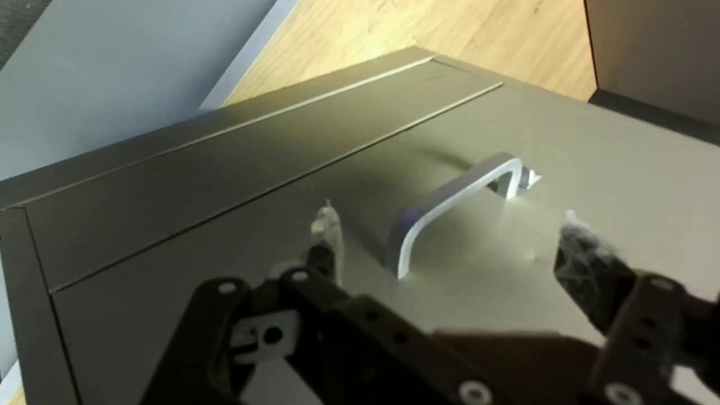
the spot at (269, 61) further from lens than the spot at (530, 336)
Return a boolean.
true
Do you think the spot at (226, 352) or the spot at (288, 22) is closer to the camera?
the spot at (226, 352)
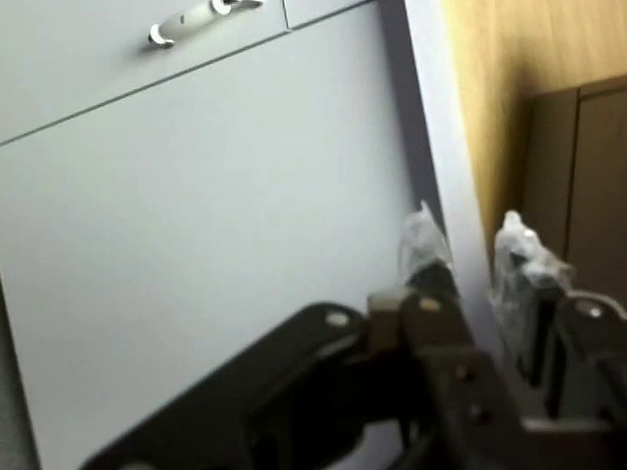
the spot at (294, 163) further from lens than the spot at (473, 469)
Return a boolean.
true
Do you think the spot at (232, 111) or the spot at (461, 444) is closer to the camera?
the spot at (461, 444)
